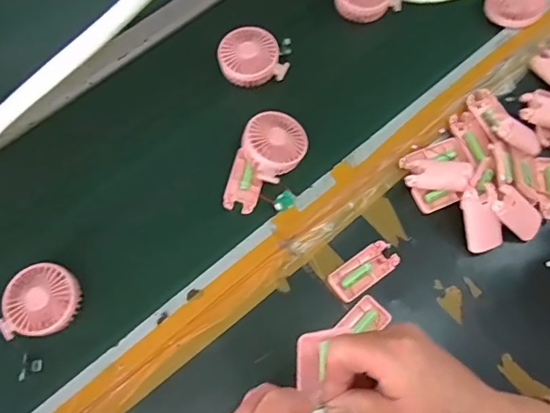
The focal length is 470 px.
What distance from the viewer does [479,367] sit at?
2.010 ft

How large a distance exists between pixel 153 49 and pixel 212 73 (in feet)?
0.348

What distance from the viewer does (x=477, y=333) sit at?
0.621 meters

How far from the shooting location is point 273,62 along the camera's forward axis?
72.0 cm

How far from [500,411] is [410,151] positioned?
0.482 meters

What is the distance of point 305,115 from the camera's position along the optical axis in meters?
0.831

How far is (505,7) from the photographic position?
0.764m

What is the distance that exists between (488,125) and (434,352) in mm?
546

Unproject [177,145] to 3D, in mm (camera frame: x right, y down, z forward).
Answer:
(-174, -109, 838)

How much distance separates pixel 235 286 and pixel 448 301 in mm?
290

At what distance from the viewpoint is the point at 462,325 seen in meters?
0.620

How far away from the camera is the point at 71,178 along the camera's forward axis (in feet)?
2.627

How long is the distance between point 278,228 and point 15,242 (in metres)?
0.453

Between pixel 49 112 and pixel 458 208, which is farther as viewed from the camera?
pixel 49 112

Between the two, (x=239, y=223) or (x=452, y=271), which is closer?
(x=452, y=271)

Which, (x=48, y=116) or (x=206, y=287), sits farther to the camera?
(x=48, y=116)

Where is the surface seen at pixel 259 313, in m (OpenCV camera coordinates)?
(-0.027, 0.188, 0.824)

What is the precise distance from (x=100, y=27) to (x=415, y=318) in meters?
0.599

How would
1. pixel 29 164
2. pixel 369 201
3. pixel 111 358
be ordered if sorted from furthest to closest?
pixel 29 164 → pixel 369 201 → pixel 111 358

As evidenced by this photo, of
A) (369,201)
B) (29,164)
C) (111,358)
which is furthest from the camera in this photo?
(29,164)

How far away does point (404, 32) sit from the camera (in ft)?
2.501

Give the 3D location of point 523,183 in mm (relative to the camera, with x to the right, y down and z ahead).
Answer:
(343, -31, 647)

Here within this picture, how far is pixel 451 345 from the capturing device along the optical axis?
0.618 meters
